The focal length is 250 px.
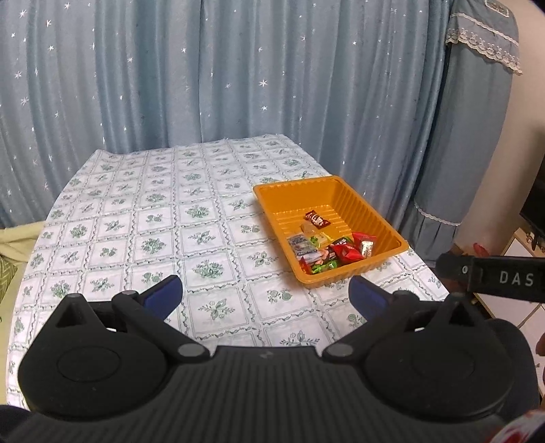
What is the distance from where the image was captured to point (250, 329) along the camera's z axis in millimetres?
348

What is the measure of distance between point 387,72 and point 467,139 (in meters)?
0.551

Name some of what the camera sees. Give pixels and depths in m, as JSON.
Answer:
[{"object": "orange plastic tray", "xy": [368, 209], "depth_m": 0.492}]

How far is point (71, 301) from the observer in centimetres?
7.3

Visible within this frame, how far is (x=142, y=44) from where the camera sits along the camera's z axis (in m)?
0.714

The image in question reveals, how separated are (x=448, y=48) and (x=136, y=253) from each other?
5.311 feet

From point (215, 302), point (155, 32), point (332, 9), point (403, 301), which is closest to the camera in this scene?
point (403, 301)

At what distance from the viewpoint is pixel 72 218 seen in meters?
0.524

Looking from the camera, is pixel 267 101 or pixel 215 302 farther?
pixel 267 101

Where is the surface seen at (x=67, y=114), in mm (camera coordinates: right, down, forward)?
(-765, -389, 701)

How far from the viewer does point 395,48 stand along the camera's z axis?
38.91 inches

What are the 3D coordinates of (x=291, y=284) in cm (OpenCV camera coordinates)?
(4.3, 11.6, 41.7)

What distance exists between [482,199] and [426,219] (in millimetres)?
457

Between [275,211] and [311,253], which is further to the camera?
[275,211]

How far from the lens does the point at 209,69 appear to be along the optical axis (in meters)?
0.800

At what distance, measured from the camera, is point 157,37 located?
28.06 inches

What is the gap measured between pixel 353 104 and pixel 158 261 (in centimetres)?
101.0

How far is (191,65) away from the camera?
0.763 m
